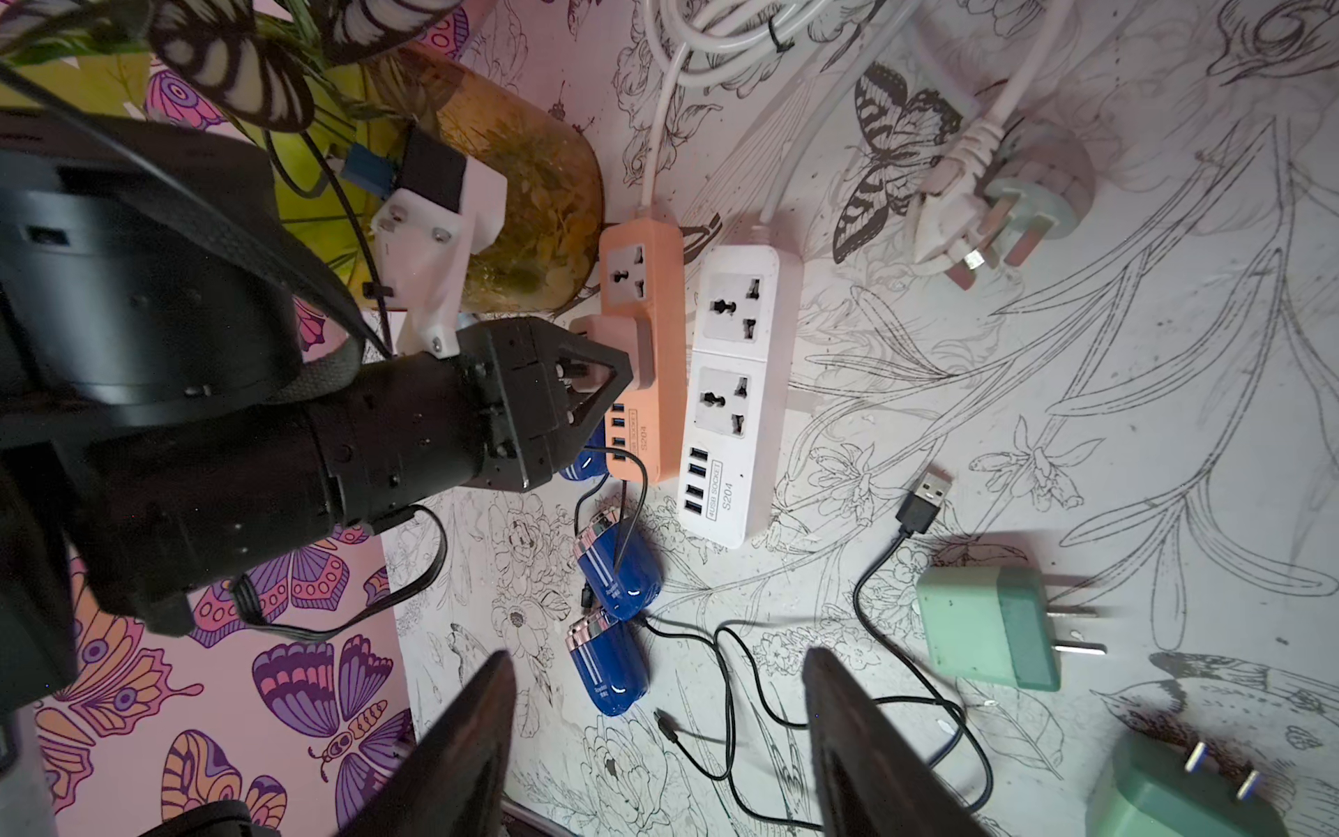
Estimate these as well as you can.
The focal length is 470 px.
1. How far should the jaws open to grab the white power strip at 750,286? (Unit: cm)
Roughly 5.6 cm
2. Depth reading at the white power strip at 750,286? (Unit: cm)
Roughly 25.2 cm
